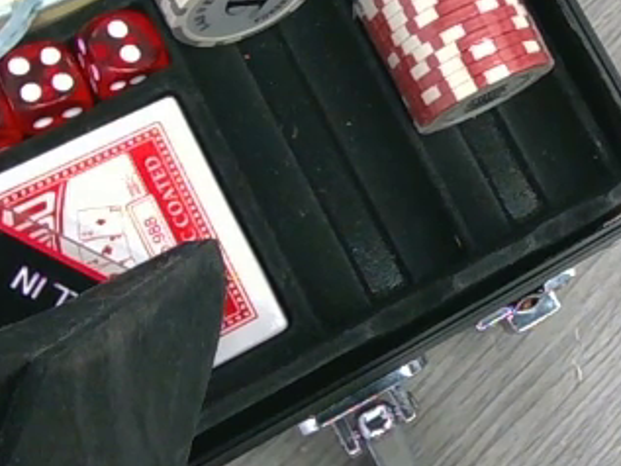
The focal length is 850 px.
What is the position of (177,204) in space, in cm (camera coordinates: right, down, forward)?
(-3.1, -0.7, 21.8)

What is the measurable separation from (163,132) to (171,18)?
2.8 cm

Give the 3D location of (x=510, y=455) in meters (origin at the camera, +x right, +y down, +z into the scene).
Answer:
(0.056, 0.062, 0.236)

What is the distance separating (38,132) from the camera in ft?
0.75

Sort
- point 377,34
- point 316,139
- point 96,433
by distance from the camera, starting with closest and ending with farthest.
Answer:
1. point 96,433
2. point 377,34
3. point 316,139

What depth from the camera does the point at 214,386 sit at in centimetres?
21.3

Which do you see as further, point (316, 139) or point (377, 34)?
point (316, 139)

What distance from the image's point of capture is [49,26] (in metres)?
0.23

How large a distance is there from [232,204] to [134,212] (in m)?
0.02

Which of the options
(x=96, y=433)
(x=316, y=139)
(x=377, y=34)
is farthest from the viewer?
(x=316, y=139)

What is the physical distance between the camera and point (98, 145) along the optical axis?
0.22m

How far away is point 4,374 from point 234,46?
6.25 inches

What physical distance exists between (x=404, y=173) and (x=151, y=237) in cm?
6.7

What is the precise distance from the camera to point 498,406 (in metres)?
0.24

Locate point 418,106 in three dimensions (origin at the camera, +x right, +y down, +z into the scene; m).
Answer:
(0.027, -0.032, 0.210)

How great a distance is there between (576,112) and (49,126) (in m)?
0.14

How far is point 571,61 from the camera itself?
21.5 centimetres

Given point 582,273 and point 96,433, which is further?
point 582,273

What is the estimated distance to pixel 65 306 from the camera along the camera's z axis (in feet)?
0.39

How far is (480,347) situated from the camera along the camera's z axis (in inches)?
9.41

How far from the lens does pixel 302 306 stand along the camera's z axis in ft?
0.71

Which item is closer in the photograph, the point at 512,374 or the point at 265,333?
the point at 265,333

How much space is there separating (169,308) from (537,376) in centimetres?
13.9
